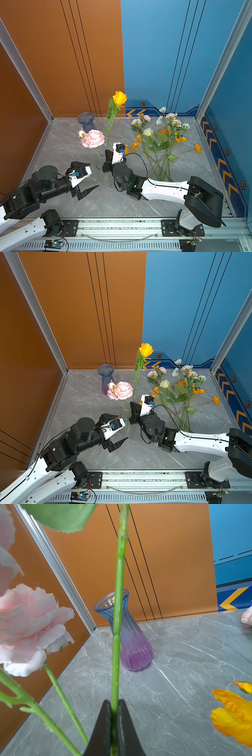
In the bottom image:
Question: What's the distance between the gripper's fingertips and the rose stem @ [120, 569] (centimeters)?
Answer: 8 centimeters

